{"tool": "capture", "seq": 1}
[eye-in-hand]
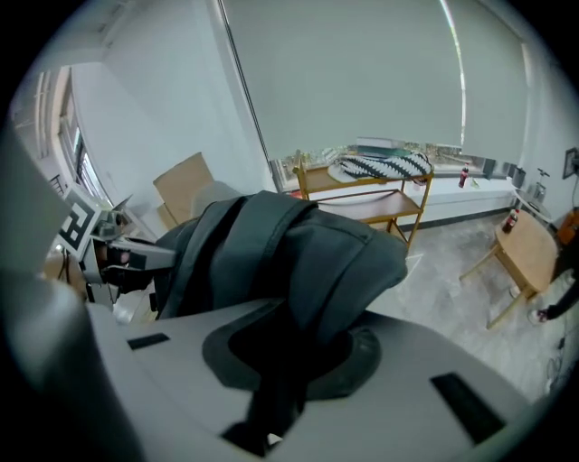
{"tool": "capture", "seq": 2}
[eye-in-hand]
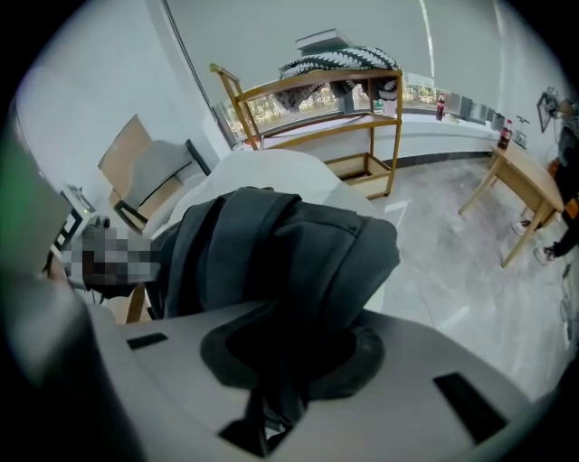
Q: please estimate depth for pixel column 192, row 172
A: 746 mm
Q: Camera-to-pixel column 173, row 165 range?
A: 625 mm
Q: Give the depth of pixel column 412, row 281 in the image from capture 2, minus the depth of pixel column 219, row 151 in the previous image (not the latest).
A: -295 mm
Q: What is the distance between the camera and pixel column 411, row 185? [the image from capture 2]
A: 778 mm
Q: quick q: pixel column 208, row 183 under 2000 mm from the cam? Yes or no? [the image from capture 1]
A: yes
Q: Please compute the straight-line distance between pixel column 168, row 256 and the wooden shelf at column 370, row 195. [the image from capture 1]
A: 1043 mm
